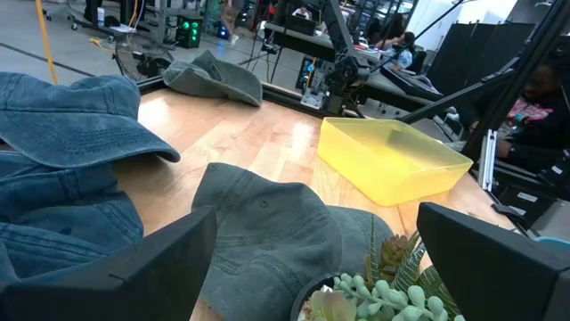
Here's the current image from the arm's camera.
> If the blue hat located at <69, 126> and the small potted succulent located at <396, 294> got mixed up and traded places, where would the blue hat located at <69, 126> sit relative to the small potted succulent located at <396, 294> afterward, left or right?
right
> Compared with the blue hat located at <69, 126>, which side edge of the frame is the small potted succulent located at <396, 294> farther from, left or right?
left
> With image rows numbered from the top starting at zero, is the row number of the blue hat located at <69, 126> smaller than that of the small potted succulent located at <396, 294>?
yes
